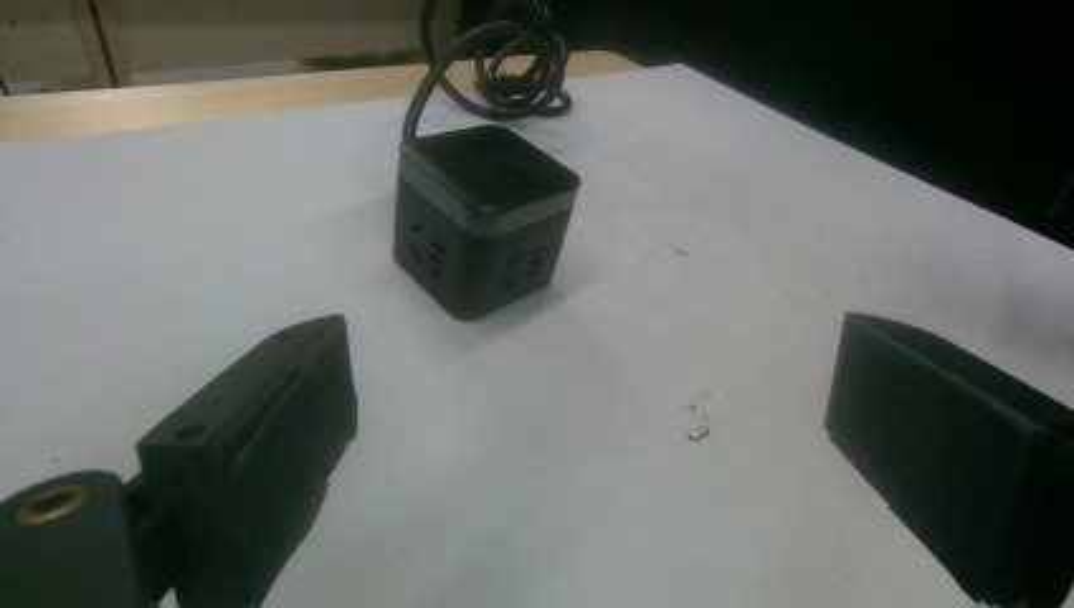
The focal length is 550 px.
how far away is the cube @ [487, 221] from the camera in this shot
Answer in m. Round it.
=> It's roughly 0.20 m from the lens.
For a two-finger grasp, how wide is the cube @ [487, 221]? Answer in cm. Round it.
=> My estimate is 7 cm.
